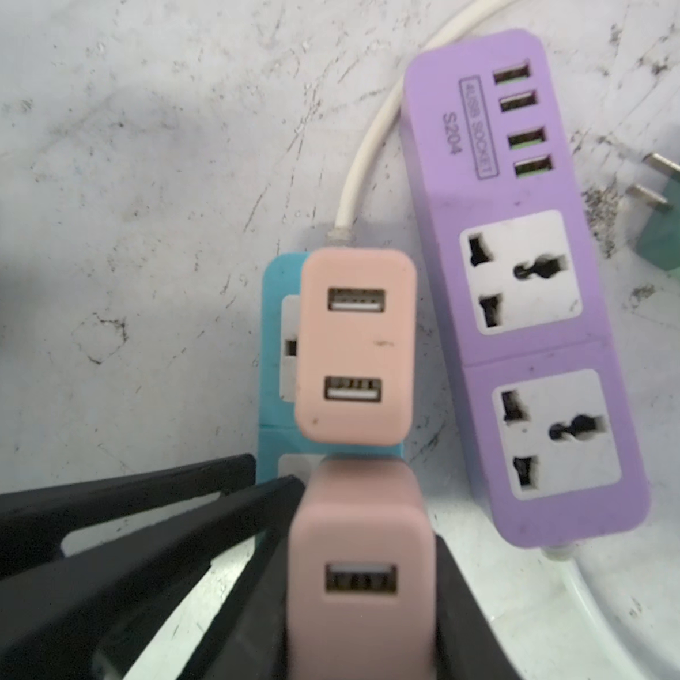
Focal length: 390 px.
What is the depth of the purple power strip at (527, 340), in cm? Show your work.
Physical size ≈ 15.8 cm
Opposite edges: (460, 42), (572, 541)
Size in pixels = √((572 - 460)² + (541 - 42)²) = 511 px
Depth = focal length × physical size / size in pixels = 390 × 15.8 / 511 = 12.1 cm
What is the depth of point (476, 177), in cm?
13.1
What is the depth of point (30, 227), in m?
0.176
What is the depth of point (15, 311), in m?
0.173
